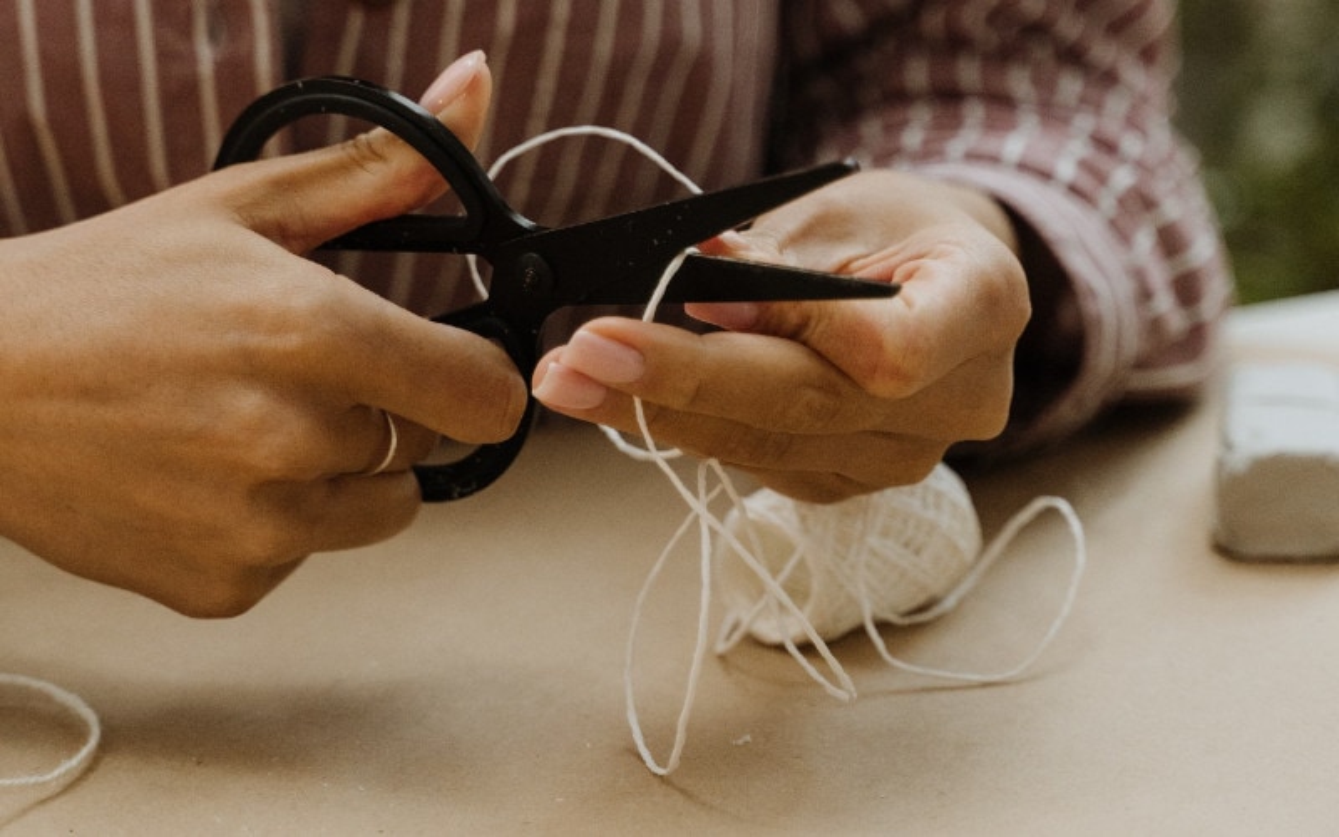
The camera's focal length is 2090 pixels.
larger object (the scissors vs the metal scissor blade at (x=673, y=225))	The scissors
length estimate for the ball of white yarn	6.9 centimeters
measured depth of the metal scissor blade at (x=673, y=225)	46.3 centimeters
